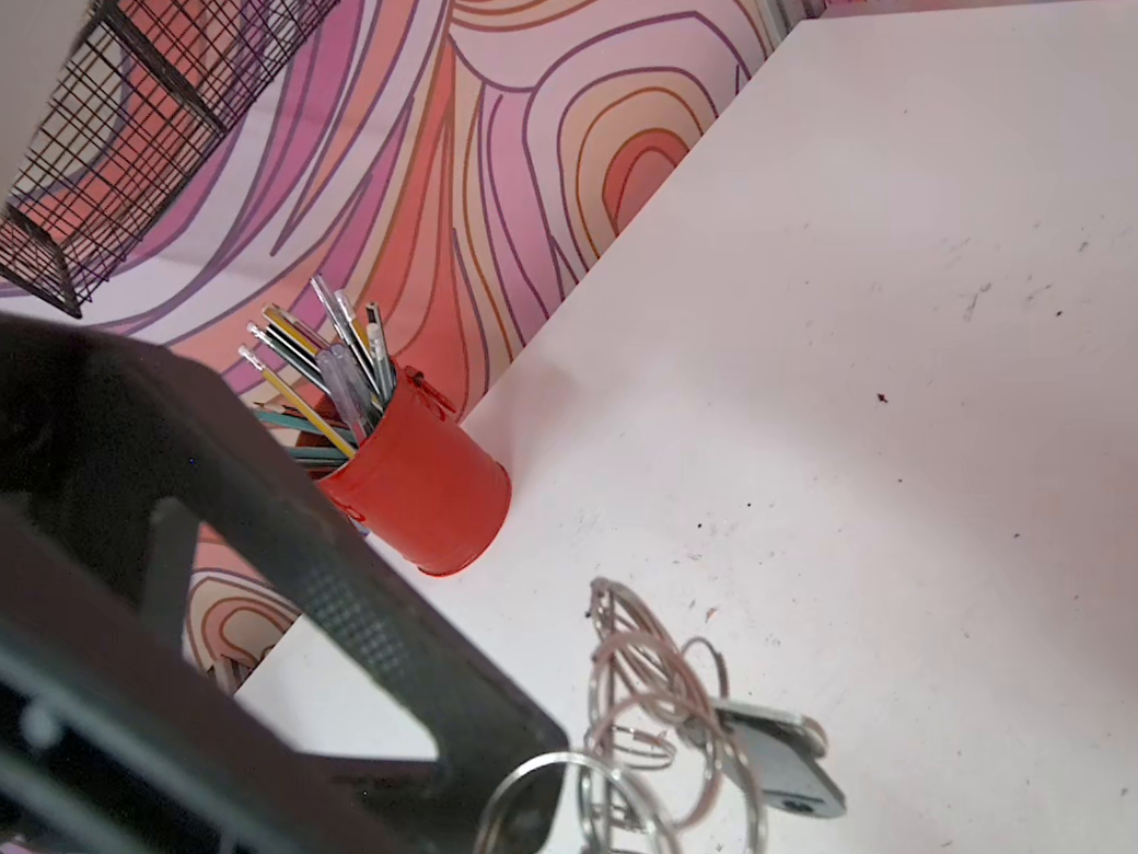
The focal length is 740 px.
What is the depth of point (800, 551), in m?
0.37
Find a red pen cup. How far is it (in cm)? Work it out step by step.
Pixel: (424, 488)
Opposite edges: (370, 433), (498, 529)
Size in the image = √((498 - 370)² + (529 - 433)²) = 160 px
Physical size ≈ 10.8 cm
Distance from the camera = focal length · physical size / size in the image = 740 · 10.8 / 160 = 50.0 cm
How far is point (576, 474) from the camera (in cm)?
49.3
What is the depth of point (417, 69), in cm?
53.9
